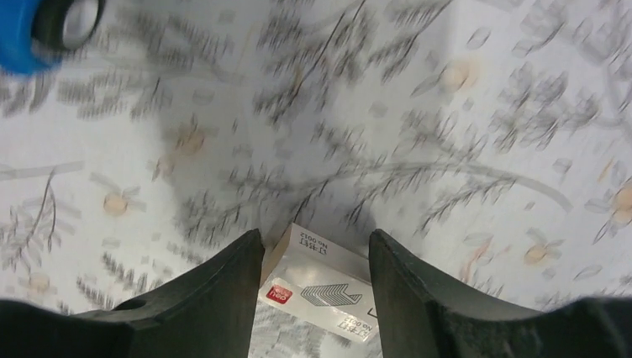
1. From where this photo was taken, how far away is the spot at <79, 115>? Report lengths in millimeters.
approximately 126 millimetres
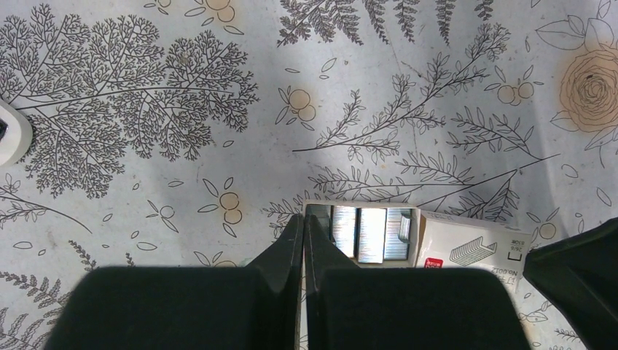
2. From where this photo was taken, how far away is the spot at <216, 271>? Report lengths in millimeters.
approximately 34 millimetres
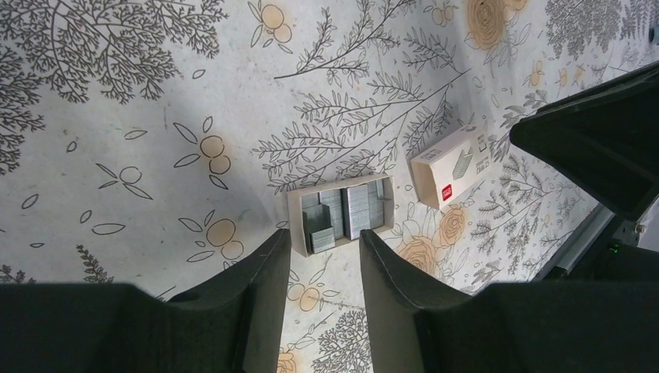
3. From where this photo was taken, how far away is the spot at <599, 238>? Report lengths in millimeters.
approximately 372 millimetres
